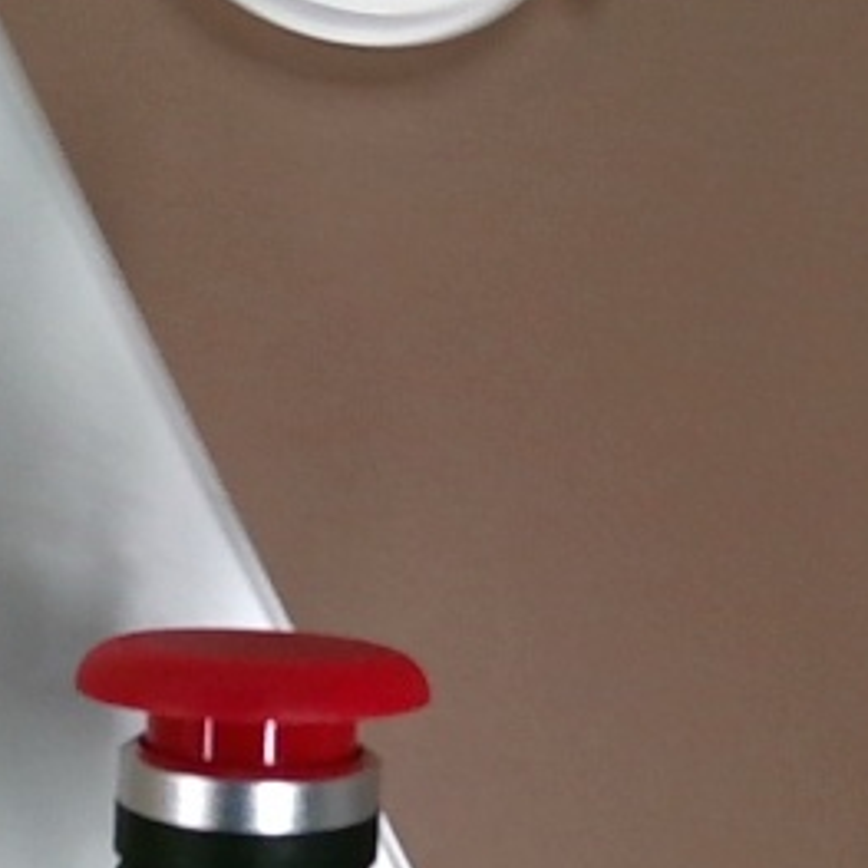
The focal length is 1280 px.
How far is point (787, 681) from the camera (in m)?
0.442
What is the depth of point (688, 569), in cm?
43.6
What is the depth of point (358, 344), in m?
0.417
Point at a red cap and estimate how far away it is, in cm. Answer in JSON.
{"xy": [245, 701], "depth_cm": 13.4}
